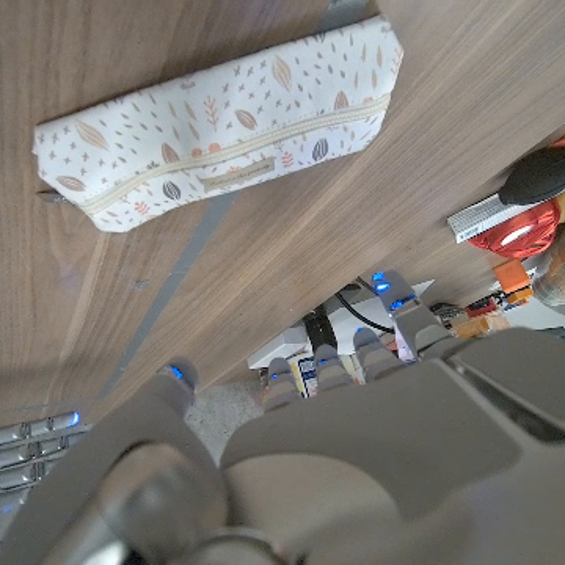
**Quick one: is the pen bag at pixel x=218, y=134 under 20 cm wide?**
Yes

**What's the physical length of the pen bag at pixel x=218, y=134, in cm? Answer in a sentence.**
I'd say 20.1 cm.

